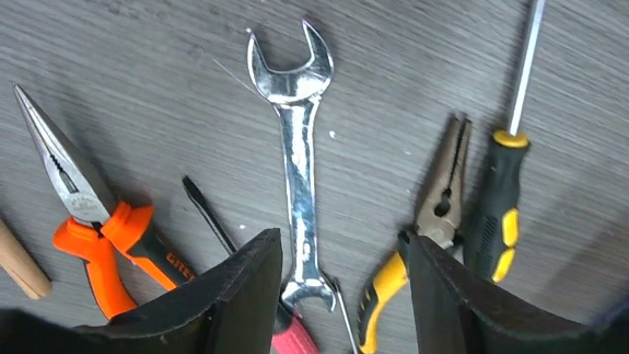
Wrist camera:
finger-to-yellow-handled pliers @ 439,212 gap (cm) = 7.9
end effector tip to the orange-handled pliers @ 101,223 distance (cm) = 12.7
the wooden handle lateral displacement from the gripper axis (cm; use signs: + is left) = 17.6
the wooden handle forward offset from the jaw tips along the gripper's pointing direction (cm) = 3.2
